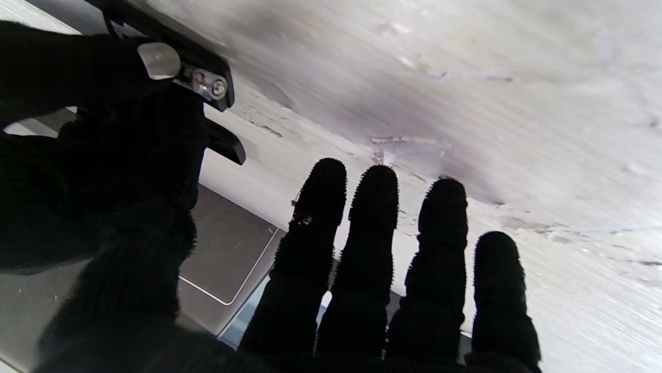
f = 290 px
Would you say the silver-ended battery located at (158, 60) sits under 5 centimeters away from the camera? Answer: no
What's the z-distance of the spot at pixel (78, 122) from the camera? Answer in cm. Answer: about 16.1 centimeters
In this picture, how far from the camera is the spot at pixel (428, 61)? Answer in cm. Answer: about 8.2 centimeters
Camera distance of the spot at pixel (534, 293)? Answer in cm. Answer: about 18.6 centimeters
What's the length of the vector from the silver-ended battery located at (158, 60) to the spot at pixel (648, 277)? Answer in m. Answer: about 0.207 meters
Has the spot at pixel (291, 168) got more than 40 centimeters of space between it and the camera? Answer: no
